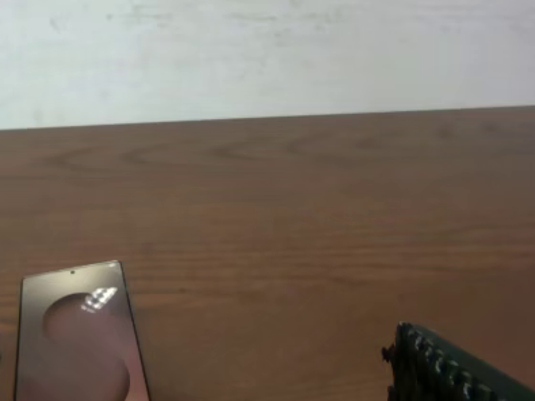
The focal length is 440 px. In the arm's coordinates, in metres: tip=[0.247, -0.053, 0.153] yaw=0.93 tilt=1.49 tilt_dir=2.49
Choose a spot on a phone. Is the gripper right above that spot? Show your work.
Phone: pixel (76, 352)
Going straight down, the gripper lands: below the picture
Gap right in the picture ≈ -0.076 m
Gap up in the picture ≈ 0.125 m
Picture right, in the arm's axes = (cos(yaw), sin(yaw)) = (cos(0.93), sin(0.93)) = (0.598, 0.802)
Picture up, in the arm's axes = (-sin(yaw), cos(yaw)) = (-0.802, 0.598)
Move = gap right × picture right + gap up × picture up = -0.076 × (0.598, 0.802) + 0.125 × (-0.802, 0.598) = (-0.146, 0.014) m
New position = tip + move = (0.247, -0.053) + (-0.146, 0.014) = (0.101, -0.039) m
Distance to move = √((-0.146)² + 0.014²) = 0.147 m
Lined up (within 0.02 m)? 0.147 ≥ 0.02, so no
